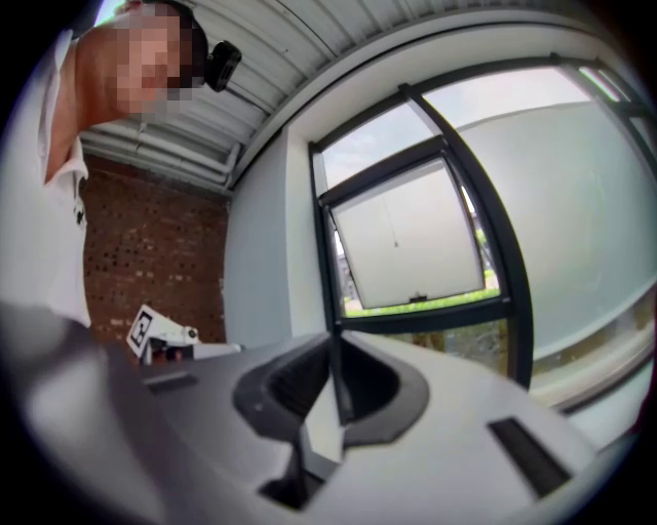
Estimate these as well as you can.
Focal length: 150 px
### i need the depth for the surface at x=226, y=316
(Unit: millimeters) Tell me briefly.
Seen from the camera, the surface at x=226, y=316 lies at a depth of 1262 millimeters.

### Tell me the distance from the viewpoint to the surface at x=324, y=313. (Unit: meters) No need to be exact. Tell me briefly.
The surface at x=324, y=313 appears at a camera distance of 0.86 meters.

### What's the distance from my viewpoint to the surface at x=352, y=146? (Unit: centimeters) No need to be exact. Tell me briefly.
Relative to the camera, the surface at x=352, y=146 sits at a depth of 114 centimeters.

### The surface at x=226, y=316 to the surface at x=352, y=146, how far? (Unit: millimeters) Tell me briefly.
Straight-line distance, the surface at x=226, y=316 to the surface at x=352, y=146: 1926 millimeters.

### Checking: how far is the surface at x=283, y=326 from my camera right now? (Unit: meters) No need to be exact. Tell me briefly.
Along the camera's viewing axis, the surface at x=283, y=326 is 0.69 meters out.

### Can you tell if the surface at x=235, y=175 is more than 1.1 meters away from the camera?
yep

